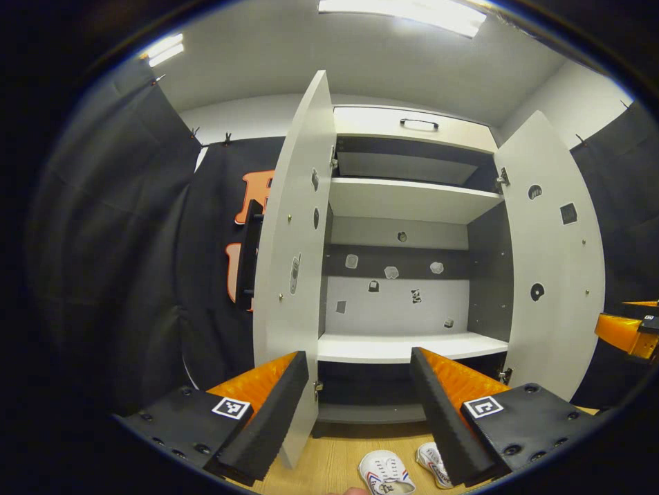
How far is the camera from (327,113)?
1.309ft

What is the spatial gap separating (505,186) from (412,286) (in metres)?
0.451

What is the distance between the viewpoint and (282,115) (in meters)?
1.191

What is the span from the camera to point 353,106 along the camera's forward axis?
57.0 centimetres

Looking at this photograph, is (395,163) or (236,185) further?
(236,185)

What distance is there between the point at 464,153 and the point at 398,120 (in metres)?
0.229

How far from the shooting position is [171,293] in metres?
0.752

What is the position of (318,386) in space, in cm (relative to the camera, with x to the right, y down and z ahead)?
(-3.6, 34.3, 39.6)

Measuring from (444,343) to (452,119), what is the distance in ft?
2.538

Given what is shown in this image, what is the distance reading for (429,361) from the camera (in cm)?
11.2

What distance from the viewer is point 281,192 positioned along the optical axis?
0.739 feet

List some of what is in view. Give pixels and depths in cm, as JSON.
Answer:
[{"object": "dark handle", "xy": [418, 120], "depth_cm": 52.0}, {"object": "white shoe cabinet", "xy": [401, 199], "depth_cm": 57.0}]

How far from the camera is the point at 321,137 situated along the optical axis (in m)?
0.374

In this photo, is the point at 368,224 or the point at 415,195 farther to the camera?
the point at 368,224

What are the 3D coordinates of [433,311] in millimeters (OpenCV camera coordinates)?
(339, 243, 641)

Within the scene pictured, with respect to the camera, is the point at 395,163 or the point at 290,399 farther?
the point at 395,163

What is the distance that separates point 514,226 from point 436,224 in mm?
290

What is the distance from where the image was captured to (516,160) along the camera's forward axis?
0.362m
